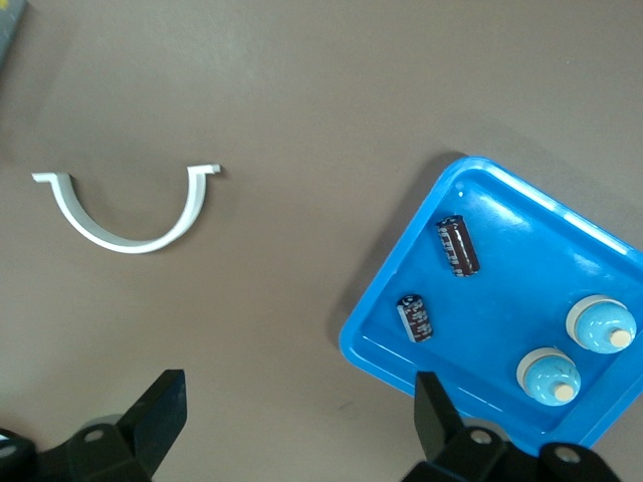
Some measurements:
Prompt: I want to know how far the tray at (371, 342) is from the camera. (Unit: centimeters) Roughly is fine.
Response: 46 centimeters.

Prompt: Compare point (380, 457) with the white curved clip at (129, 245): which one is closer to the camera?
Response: The white curved clip at (129, 245).

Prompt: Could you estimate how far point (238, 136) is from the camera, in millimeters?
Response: 415 millimeters.

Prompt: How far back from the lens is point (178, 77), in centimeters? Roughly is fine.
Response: 40 centimeters.

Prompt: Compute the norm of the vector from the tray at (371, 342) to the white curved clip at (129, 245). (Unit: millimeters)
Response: 299 millimeters.

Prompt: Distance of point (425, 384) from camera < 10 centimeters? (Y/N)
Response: N.

